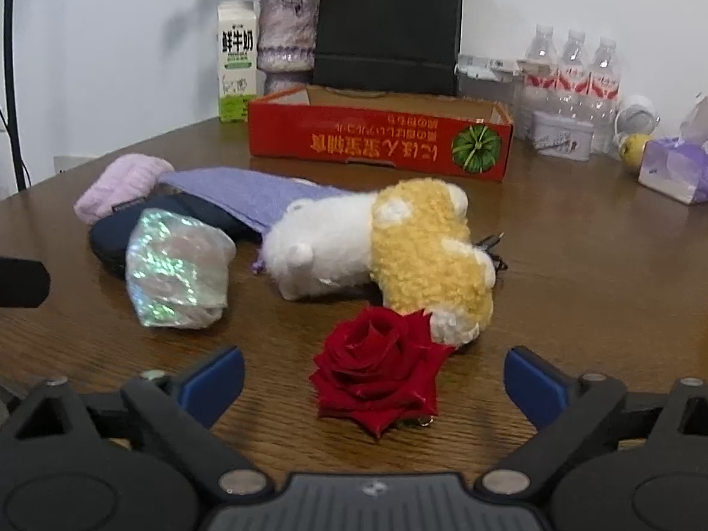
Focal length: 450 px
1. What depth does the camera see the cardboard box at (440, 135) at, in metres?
0.506 m
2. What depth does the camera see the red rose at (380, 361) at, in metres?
0.170 m
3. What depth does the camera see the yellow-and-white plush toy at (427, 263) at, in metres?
0.215 m
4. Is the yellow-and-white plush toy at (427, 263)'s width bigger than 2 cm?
yes
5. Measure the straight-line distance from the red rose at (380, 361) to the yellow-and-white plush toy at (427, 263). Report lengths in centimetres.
6.2 cm
